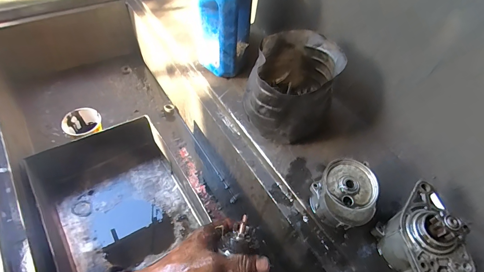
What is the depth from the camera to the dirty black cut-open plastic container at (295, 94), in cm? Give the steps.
Opposite edges: (314, 31), (269, 139)
Real size across the view ≈ 22.8 cm
Apparent size = √((314 - 269)² + (139 - 31)²) = 117 px
Focal length ≈ 290 px
Depth = focal length × real size / apparent size = 290 × 22.8 / 117 = 56.5 cm
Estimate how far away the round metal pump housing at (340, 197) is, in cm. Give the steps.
Opposite edges: (345, 157), (345, 229)
Real size across the view ≈ 12.2 cm
Apparent size = 229 - 157 = 72 px
Depth = focal length × real size / apparent size = 290 × 12.2 / 72 = 49.1 cm
